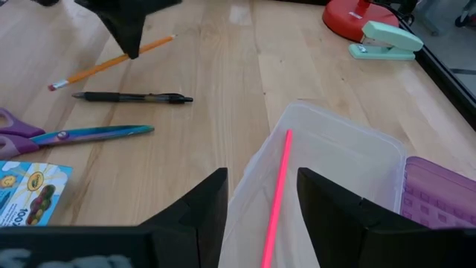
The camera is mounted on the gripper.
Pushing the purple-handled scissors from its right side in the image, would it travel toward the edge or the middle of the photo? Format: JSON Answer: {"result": "the edge"}
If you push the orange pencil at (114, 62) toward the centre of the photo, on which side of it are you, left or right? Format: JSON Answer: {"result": "left"}
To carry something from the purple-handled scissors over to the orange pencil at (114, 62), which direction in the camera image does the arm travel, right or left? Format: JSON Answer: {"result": "right"}
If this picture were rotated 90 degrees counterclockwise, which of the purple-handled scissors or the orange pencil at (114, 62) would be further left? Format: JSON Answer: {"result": "the orange pencil"}
